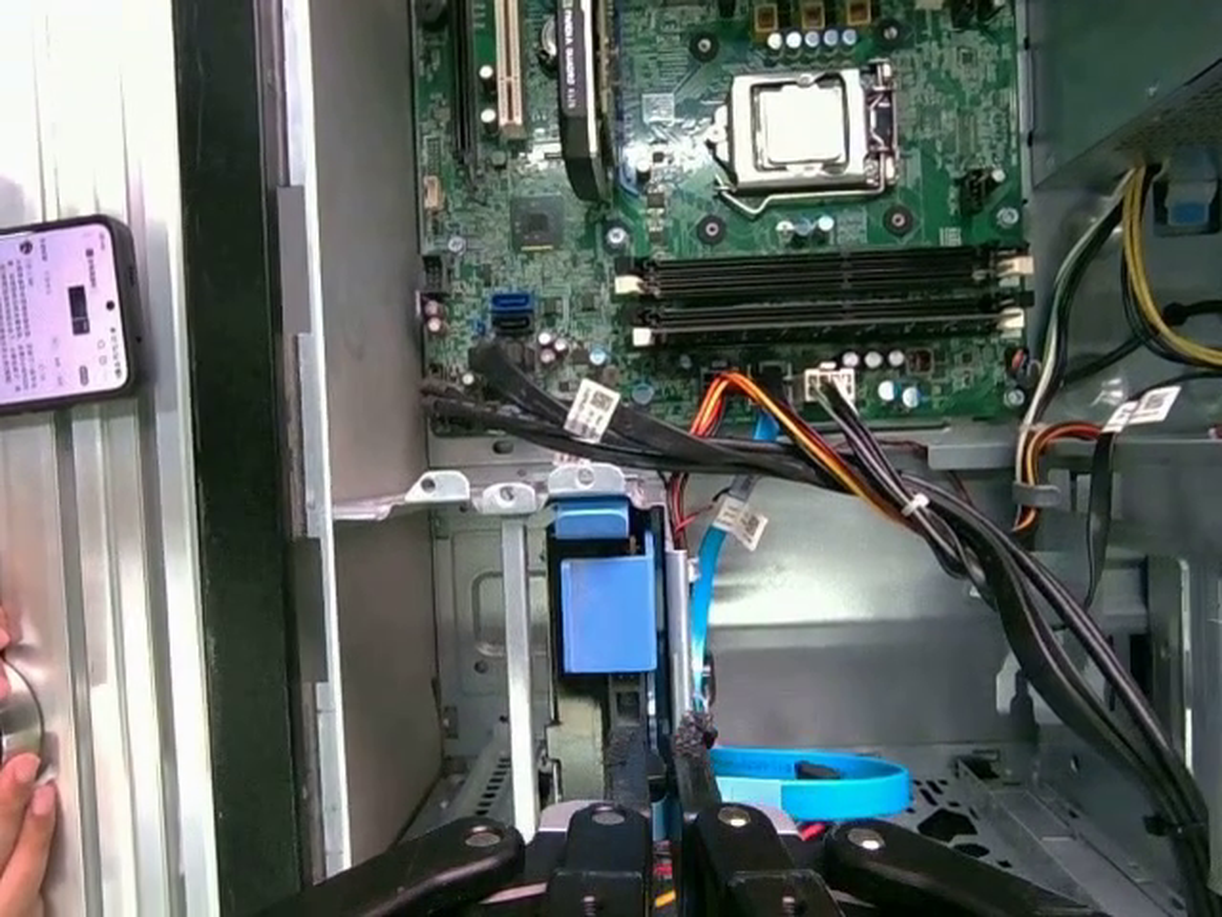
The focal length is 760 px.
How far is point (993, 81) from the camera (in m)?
0.300
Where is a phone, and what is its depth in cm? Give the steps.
Pixel: (56, 316)
Edges: (71, 220), (71, 398)
Size in the image = 398 - 220 = 178 px
Physical size ≈ 7.7 cm
Depth = focal length * physical size / size in the image = 760 * 7.7 / 178 = 32.9 cm
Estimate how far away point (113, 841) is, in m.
0.345
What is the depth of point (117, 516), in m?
0.341
